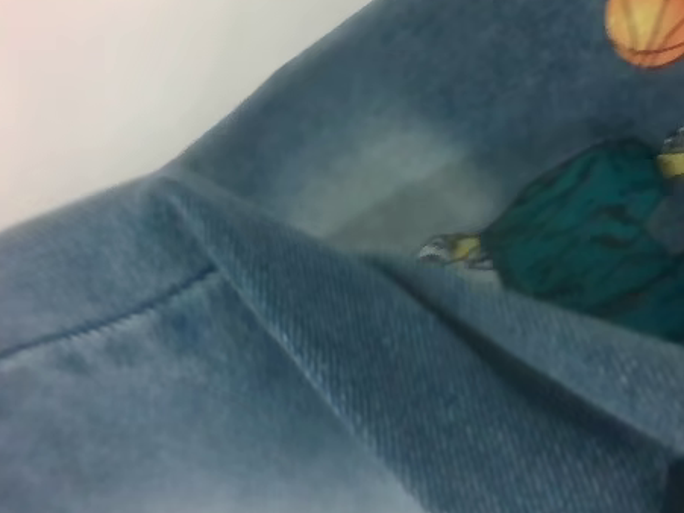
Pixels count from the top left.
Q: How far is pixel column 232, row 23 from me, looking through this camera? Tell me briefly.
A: Along the camera's viewing axis, pixel column 232, row 23 is 380 millimeters out.
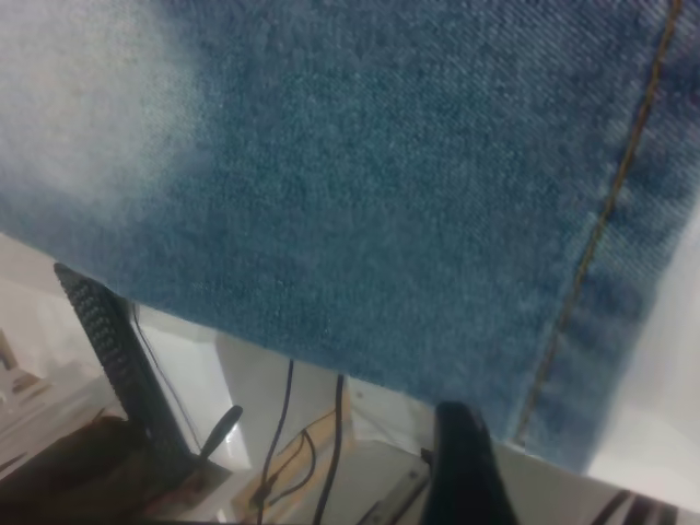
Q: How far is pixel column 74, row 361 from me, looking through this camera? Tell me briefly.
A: Along the camera's viewing axis, pixel column 74, row 361 is 1262 millimeters out.
